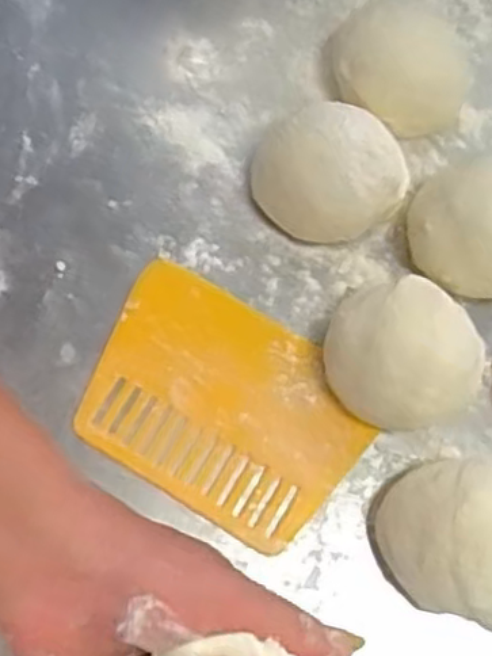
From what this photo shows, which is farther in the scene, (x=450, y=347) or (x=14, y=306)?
(x=14, y=306)

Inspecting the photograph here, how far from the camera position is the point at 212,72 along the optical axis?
0.572 meters

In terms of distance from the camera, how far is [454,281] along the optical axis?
1.660ft

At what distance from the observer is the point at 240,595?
0.336 metres

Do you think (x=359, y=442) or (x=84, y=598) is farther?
(x=359, y=442)

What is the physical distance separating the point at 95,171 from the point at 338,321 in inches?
7.15

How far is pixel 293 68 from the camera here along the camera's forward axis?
0.572m

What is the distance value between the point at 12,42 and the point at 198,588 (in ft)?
1.282

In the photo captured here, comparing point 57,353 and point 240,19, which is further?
point 240,19

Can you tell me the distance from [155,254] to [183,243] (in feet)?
0.061

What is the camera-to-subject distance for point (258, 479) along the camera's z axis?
1.616 ft

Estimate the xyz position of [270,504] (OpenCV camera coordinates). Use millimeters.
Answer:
(14, 98, 490)

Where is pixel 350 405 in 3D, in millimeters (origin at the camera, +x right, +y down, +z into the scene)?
(59, 44, 493)

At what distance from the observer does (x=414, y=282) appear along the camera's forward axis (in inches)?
18.79

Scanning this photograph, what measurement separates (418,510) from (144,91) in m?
0.312

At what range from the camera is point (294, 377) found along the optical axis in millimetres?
511

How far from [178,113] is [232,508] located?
0.253m

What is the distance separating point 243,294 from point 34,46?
0.215 metres

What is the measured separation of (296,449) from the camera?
1.637ft

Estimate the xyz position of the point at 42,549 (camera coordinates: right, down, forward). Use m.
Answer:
(-0.073, 0.080, 0.317)

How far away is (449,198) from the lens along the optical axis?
48.9 centimetres

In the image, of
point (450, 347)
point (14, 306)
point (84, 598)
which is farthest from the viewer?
point (14, 306)

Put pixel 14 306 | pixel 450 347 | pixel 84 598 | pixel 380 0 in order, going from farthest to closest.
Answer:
1. pixel 380 0
2. pixel 14 306
3. pixel 450 347
4. pixel 84 598
